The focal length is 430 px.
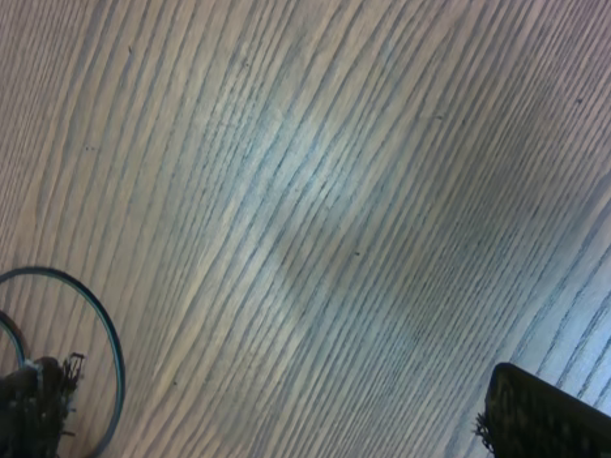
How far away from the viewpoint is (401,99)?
215 millimetres

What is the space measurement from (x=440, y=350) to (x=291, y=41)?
0.589 ft

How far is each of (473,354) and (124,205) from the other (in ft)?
0.69

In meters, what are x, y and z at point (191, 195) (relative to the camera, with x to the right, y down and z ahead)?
(-0.065, -0.019, 0.239)

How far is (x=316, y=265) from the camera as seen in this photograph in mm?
231

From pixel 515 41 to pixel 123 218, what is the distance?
22.8 cm

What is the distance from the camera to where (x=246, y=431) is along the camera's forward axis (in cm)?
24.9

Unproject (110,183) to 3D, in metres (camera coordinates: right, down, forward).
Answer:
(-0.117, -0.027, 0.247)

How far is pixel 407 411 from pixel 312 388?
53 mm

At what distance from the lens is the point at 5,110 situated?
10.00 inches

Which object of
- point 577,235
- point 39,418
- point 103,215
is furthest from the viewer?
point 103,215

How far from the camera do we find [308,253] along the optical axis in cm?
23.1

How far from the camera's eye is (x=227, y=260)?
0.786ft

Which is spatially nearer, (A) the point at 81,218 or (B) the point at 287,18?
(B) the point at 287,18

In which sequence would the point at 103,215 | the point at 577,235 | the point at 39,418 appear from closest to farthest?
the point at 39,418 < the point at 577,235 < the point at 103,215

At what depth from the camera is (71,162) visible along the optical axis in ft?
0.82

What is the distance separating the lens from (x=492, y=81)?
0.679 ft

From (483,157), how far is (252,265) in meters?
0.13

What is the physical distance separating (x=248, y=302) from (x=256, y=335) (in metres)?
0.02

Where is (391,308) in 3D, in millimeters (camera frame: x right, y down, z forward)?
(45, 42, 227)

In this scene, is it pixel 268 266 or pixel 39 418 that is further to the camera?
pixel 268 266

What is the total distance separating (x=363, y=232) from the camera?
0.739ft
